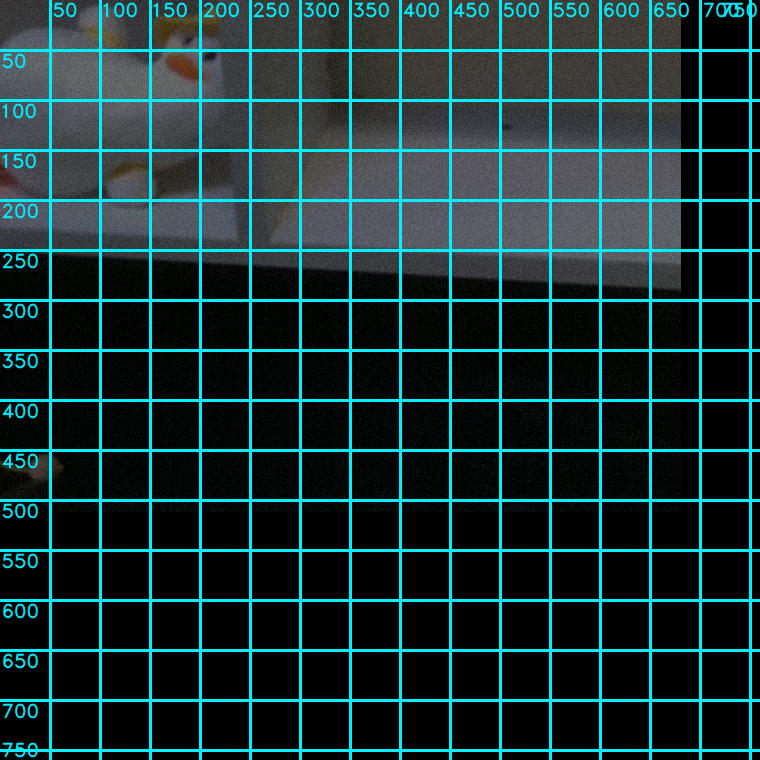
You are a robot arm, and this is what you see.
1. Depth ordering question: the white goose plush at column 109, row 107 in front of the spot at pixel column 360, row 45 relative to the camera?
yep
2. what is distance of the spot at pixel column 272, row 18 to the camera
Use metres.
About 0.306 meters from the camera.
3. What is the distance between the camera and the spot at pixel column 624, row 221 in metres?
It's 0.327 meters away.
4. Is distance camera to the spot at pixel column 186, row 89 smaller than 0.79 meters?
yep
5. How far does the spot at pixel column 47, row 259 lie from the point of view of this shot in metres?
I'd say 0.494 meters.
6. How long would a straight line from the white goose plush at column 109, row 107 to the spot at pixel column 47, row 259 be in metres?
approx 0.202 meters
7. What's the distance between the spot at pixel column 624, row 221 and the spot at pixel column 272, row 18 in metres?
About 0.182 meters apart.
